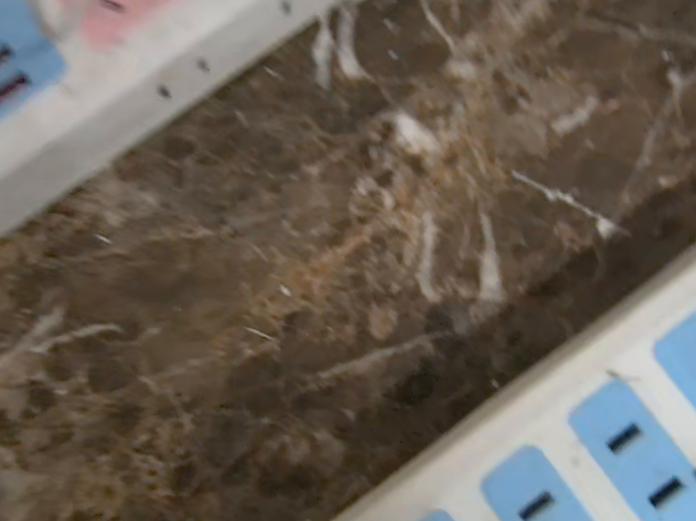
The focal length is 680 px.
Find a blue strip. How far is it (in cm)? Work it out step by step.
Position in the image: (654, 461)
Edges: (617, 490), (676, 444)
Size in pixels = √((676 − 617)² + (490 − 444)²) = 75 px
True size ≈ 1.6 cm
Depth = focal length × true size / size in pixels = 680 × 1.6 / 75 = 14.5 cm
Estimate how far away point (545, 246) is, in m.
0.187
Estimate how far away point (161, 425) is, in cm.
18.4
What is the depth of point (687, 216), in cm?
18.5
